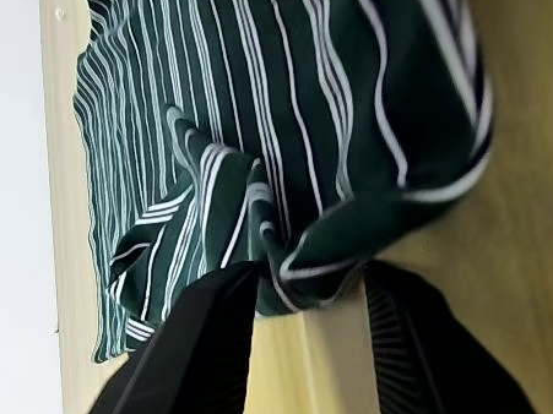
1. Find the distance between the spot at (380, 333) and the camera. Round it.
Close to 0.08 metres.
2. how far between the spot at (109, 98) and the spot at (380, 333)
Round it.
My estimate is 0.30 metres.
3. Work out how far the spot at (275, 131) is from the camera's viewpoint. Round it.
Approximately 0.12 metres.
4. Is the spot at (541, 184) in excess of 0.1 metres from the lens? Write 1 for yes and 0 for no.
0
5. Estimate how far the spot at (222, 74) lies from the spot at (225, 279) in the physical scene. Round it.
Somewhere around 0.10 metres.
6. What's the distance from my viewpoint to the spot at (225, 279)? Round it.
Looks like 0.08 metres.
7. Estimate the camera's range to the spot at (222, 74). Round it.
Roughly 0.15 metres.
